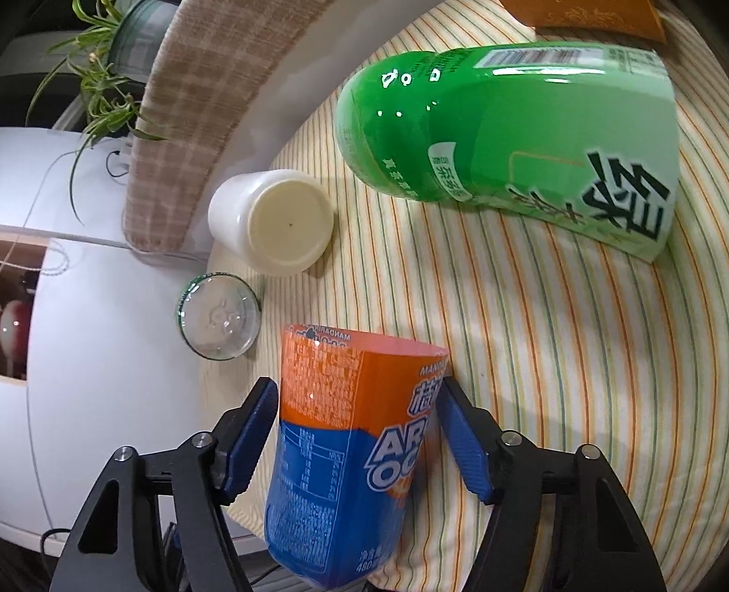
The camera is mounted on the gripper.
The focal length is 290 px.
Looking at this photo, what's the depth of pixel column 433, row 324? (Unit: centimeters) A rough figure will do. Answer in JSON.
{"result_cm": 13}

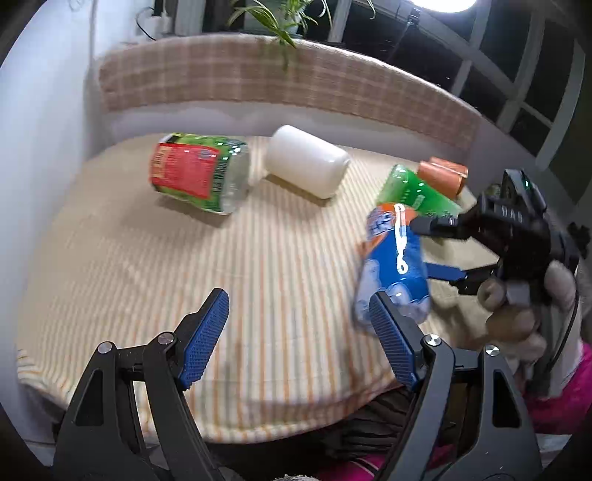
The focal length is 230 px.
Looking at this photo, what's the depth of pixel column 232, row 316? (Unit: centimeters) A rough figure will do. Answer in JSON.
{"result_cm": 17}

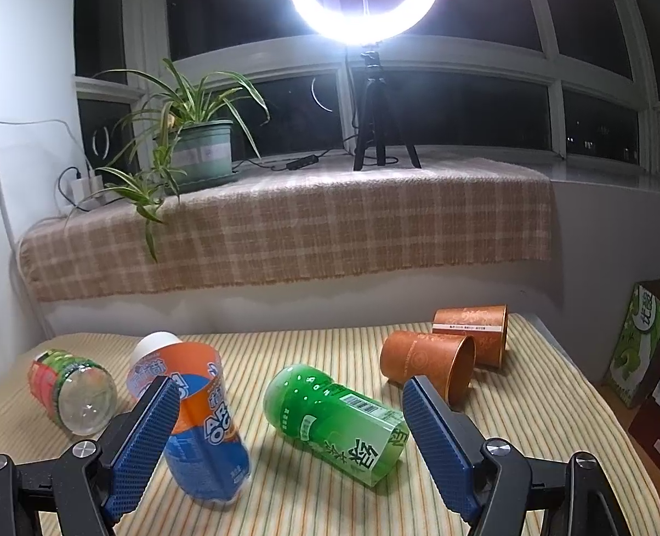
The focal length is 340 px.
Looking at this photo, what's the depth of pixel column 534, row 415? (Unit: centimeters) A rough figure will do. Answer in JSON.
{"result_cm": 26}

